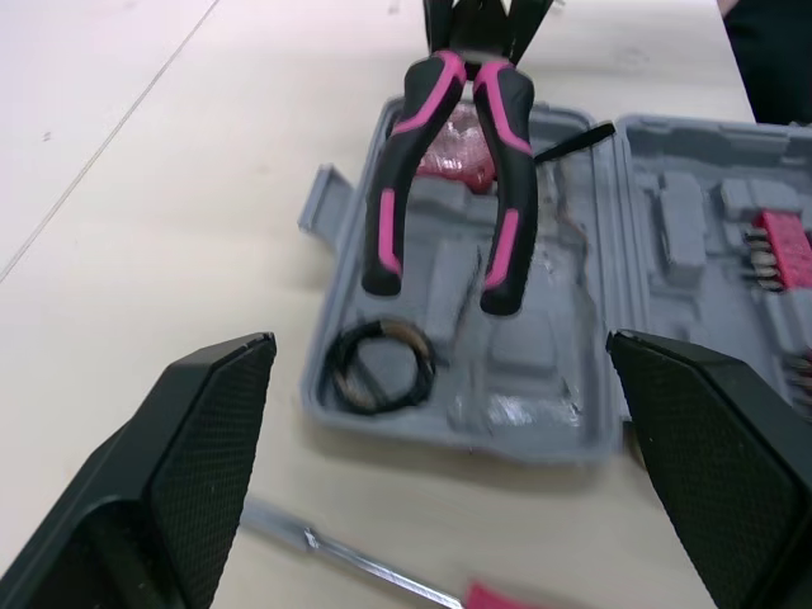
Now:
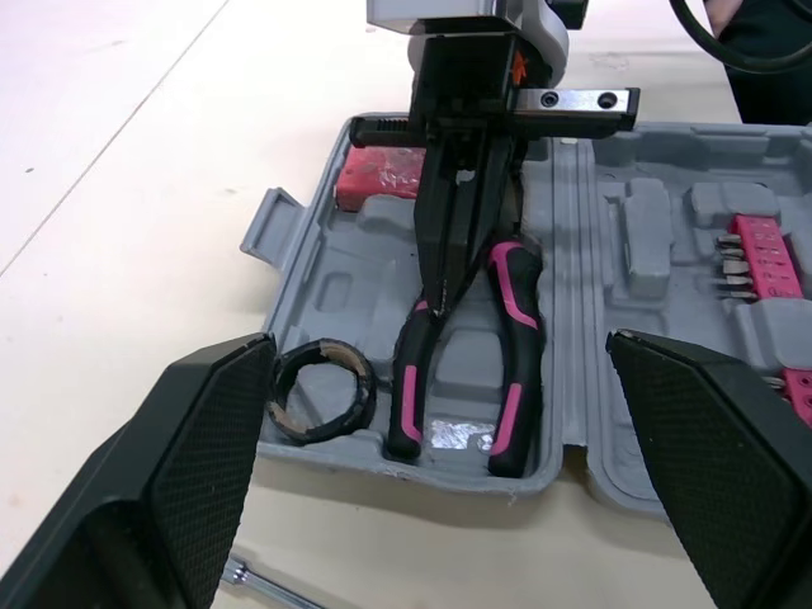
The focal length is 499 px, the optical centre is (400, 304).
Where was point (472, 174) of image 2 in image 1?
hidden
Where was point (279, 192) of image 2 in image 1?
[331, 169]
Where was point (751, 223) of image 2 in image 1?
[777, 219]
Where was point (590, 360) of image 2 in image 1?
hidden
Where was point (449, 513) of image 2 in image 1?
[508, 480]
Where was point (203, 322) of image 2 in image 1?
[247, 297]
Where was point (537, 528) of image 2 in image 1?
[589, 493]
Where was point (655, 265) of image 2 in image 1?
[691, 254]
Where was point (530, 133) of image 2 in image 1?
moved
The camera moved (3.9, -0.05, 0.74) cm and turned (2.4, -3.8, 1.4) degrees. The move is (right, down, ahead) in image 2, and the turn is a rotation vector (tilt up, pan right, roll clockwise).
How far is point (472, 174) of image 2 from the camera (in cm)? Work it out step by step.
Match in image 1: hidden, so can't triangulate
Depth by eye ≈ 19.8 cm
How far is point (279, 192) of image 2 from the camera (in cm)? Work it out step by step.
Match in image 1: (331, 169)
Lens distortion: small
With the camera's turn undone = (331, 169) rotated by (-2.4, 3.8, -1.4) degrees = (362, 193)
Parallax in x = 362 − 279 = 83 px
Pixels from centre = 362 − 400 = -38 px
Depth = (focal length × move right − pixels from centre × move ahead) / parallax = (499 × 3.9 − (-38) × 0.74) / 83 = (1946.1 − (-28.12)) / 83 = 1974.22 / 83 = 23.8 cm
